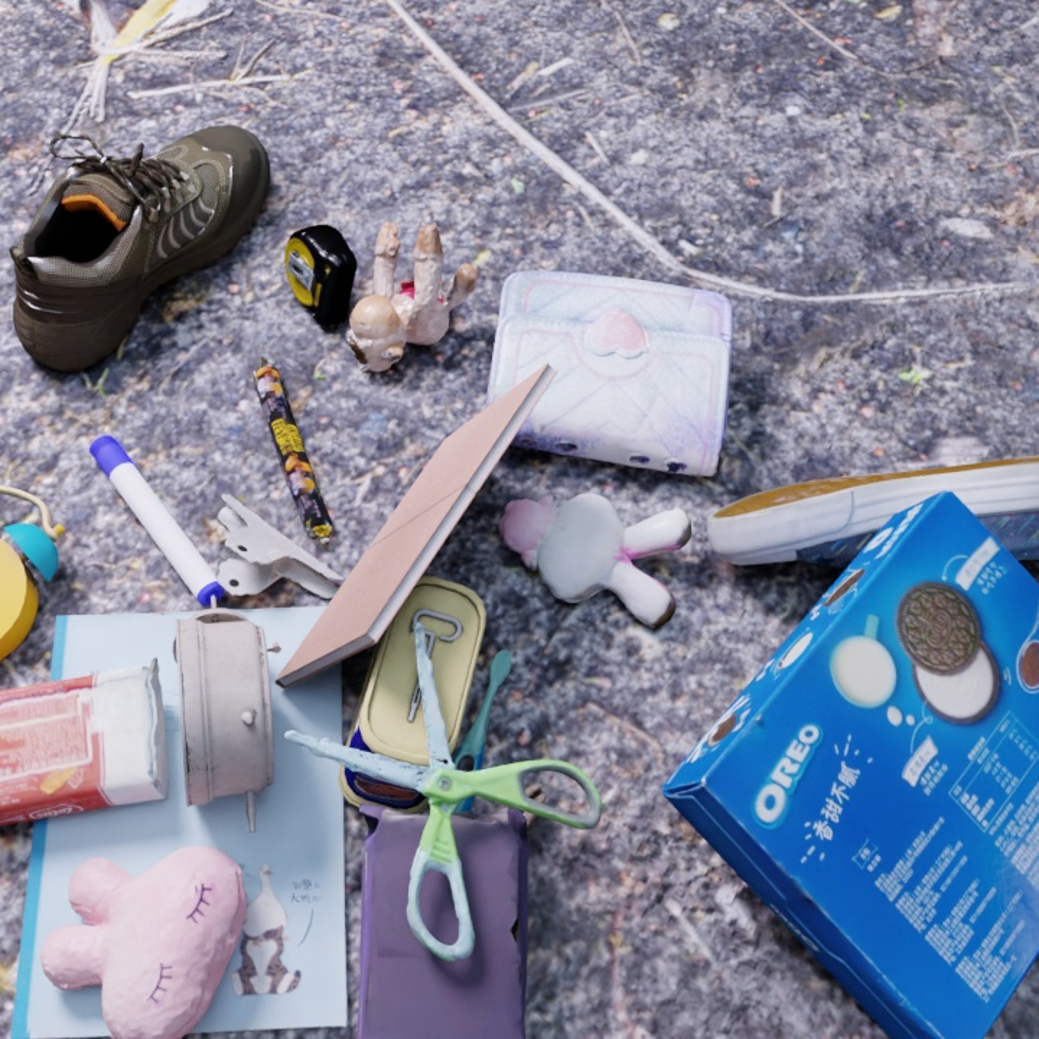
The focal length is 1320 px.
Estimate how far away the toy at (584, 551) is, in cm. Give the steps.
Edge pixels: (506, 505), (682, 545)
True size across the line of sight ≈ 11.4 cm
Apparent size = √((682 - 506)² + (545 - 505)²) = 180 px
Distance = focal length × true size / apparent size = 1320 × 11.4 / 180 = 83.6 cm
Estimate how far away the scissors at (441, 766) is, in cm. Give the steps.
Edge pixels: (286, 736), (472, 917)
True size across the line of sight ≈ 13.3 cm
Apparent size = √((472 - 286)² + (917 - 736)²) = 260 px
Distance = focal length × true size / apparent size = 1320 × 13.3 / 260 = 67.5 cm
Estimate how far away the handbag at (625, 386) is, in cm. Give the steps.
Edge pixels: (492, 353), (728, 387)
True size across the line of sight ≈ 16.0 cm
Apparent size = √((728 - 492)² + (387 - 353)²) = 238 px
Distance = focal length × true size / apparent size = 1320 × 16.0 / 238 = 88.7 cm
